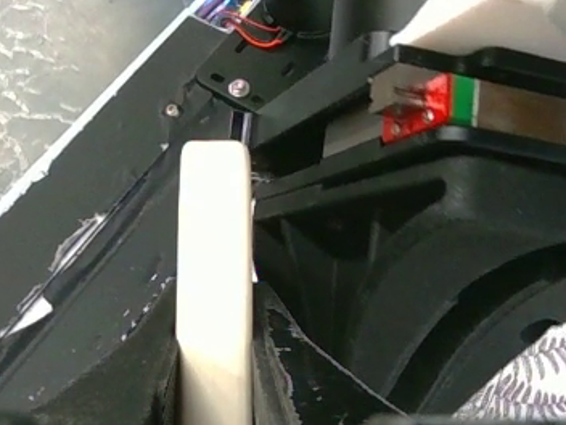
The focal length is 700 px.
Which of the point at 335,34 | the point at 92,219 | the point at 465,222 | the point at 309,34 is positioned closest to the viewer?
the point at 465,222

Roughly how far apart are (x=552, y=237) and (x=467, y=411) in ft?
1.03

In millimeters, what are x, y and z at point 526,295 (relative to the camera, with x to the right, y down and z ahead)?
(47, 16, 140)

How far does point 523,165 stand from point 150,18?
46.2 centimetres

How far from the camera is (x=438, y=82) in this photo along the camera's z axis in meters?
0.11

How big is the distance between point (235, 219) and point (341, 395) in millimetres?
35

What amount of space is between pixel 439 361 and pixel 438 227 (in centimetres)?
5.8

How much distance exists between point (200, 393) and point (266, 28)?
44.2cm

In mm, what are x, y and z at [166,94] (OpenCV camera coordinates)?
(-84, -85, 494)

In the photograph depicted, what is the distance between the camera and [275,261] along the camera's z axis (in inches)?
7.55

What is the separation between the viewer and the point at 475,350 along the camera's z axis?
0.15m

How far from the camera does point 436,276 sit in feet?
0.43

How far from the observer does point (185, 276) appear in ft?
0.35

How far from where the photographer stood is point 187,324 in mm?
104

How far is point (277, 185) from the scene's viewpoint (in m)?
0.18

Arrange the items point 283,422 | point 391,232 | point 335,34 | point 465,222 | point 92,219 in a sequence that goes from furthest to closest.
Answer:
point 92,219, point 335,34, point 391,232, point 465,222, point 283,422

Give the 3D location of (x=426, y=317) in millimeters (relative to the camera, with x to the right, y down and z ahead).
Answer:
(29, 21, 144)

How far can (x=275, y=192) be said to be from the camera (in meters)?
0.18

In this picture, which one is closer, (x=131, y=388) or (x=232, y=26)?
(x=131, y=388)

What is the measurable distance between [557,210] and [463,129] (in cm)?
2.0

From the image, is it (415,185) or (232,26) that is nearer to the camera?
(415,185)

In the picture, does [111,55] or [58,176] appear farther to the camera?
[111,55]

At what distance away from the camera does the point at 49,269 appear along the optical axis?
425mm
